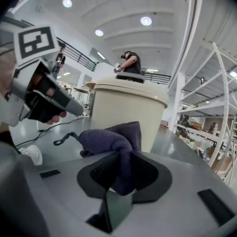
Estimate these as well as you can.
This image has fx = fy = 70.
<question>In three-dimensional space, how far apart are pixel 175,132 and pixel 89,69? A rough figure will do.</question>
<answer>22 feet.</answer>
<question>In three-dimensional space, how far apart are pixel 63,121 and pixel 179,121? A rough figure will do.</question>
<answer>9 feet.</answer>
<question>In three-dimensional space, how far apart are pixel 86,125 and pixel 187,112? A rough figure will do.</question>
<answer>8 feet.</answer>
